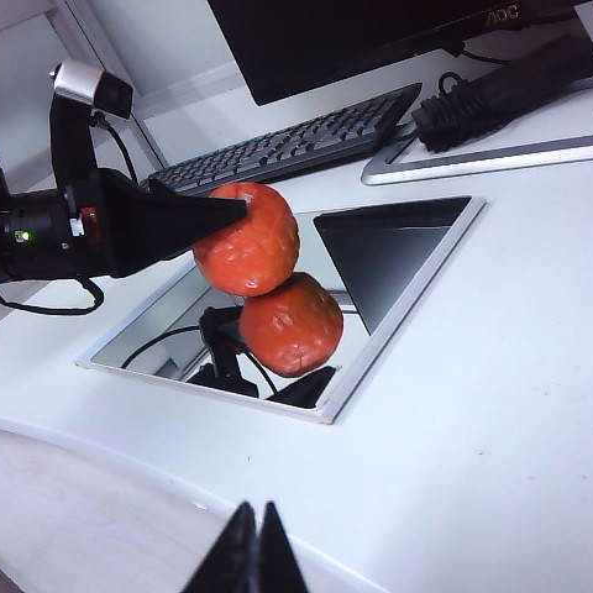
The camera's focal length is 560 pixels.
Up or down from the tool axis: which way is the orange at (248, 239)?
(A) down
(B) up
(A)
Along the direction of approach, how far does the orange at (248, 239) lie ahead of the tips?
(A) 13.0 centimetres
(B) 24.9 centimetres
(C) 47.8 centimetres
(B)
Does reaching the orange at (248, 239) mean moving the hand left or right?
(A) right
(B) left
(B)
